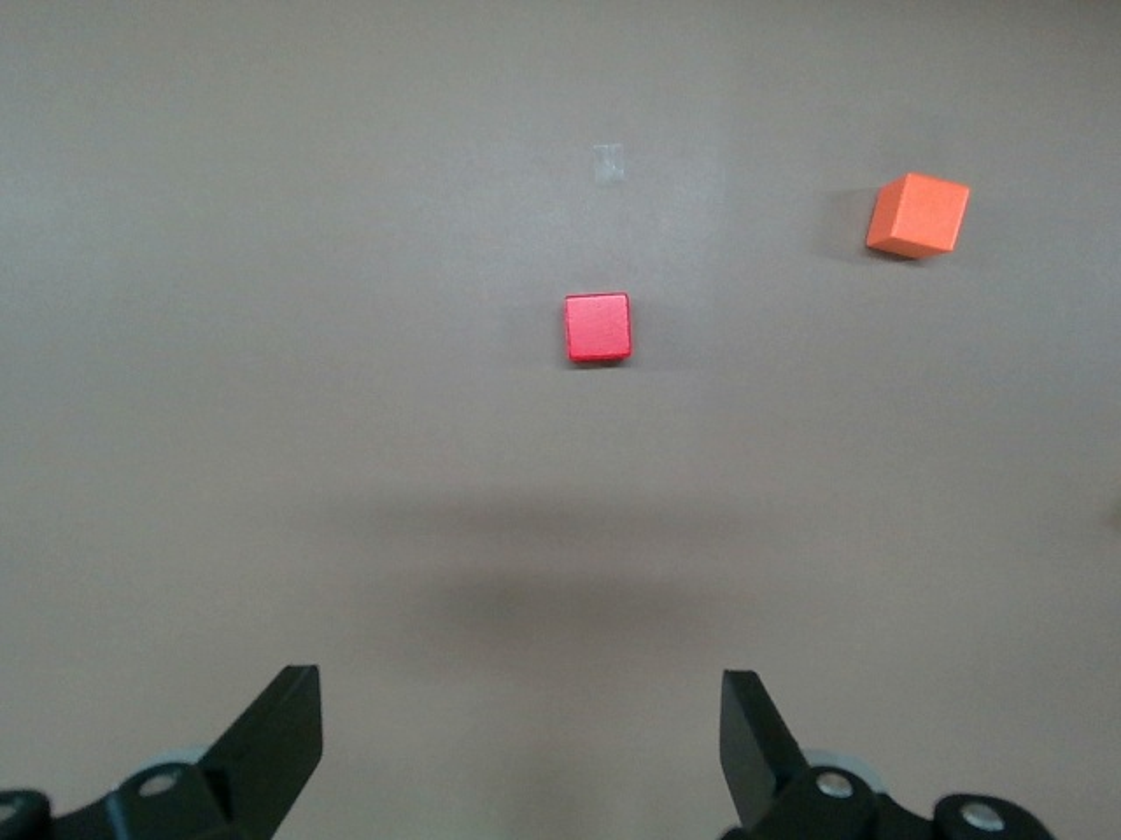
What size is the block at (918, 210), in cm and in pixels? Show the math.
True span ≈ 6.1 cm
Edges: (907, 257), (928, 175)
Span in the image = √((928 − 907)² + (257 − 175)²) = 85 px
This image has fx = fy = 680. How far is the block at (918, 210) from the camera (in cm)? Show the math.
Distance = focal length × true span ÷ span in the image = 680 × 6.1 ÷ 85 = 48.8 cm
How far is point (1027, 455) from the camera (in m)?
0.575
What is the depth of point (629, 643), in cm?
60.1
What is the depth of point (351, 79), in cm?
54.3
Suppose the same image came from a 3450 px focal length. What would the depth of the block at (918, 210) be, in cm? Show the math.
Distance = focal length × true span ÷ span in the image = 3450 × 6.1 ÷ 85 = 247.6 cm
